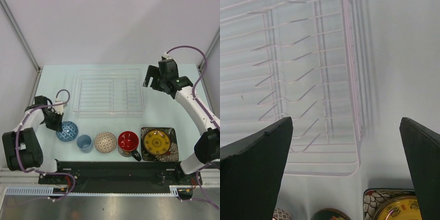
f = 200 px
Input: Is the yellow round plate at (398, 213) located on the left relative to the gripper in this image?
Output: Nope
Input: Would you need to slide right to line up with the black floral square plate at (375, 197)?
Output: Yep
Input: Could you estimate how far the yellow round plate at (398, 213) is from the camera, in m? Roughly is fine.
Output: Approx. 0.34 m
